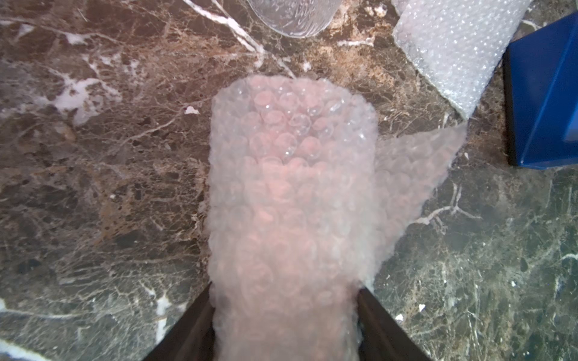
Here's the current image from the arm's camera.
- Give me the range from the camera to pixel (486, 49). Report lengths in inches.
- 9.2 inches
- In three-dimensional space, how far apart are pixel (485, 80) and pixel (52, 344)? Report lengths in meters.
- 0.425 meters
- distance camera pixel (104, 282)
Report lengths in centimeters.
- 12.2 centimeters
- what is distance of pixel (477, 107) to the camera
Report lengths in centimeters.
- 24.4 centimeters
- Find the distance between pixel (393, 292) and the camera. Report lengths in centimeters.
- 18.8 centimeters
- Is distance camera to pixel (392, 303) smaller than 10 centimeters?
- No
